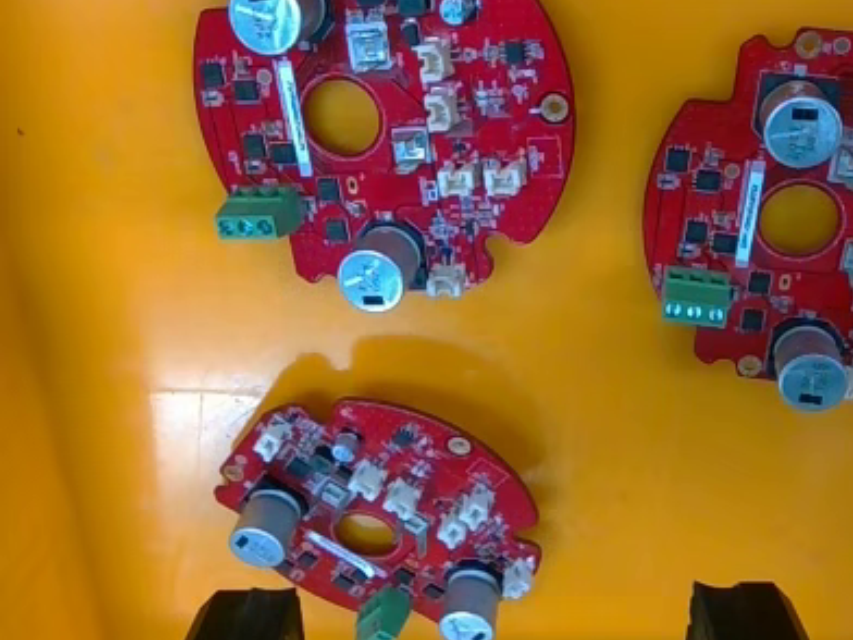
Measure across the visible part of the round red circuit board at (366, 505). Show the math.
Actual size ≈ 9.5 cm
Endpoints: (222, 466), (539, 553)
Size in pixels = sqrt((539 - 222)^2 + (553 - 466)^2) = 329 px
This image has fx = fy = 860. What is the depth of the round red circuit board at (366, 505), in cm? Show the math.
Distance = focal length * actual size / size in pixels = 860 * 9.5 / 329 = 24.8 cm
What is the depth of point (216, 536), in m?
0.264
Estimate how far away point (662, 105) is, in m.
0.203
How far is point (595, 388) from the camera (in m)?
0.236
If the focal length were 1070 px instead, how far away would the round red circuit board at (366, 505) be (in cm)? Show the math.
Distance = focal length * actual size / size in pixels = 1070 * 9.5 / 329 = 30.9 cm
